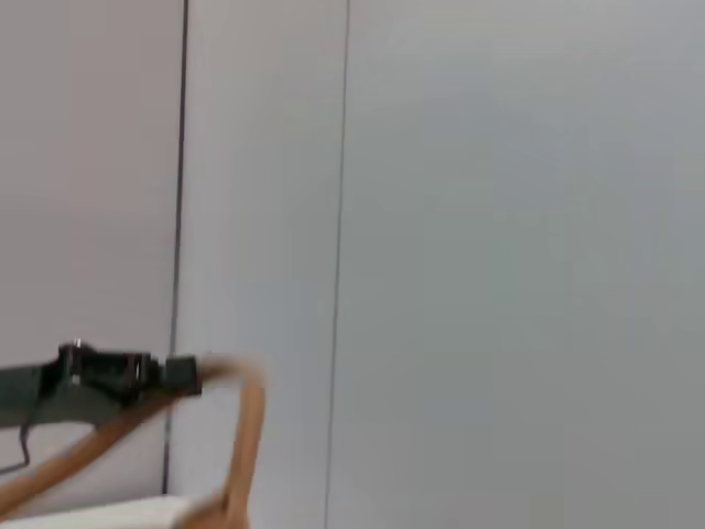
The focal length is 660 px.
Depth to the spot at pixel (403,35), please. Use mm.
586 mm

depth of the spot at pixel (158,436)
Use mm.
935 mm

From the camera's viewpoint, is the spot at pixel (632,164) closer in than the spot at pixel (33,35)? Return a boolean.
true

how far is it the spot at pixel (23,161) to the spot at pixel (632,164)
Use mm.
682 mm

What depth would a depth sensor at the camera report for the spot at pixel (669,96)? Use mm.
395 mm

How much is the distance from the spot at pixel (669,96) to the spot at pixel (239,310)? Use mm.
542 mm

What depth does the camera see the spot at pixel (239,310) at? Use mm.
800 mm

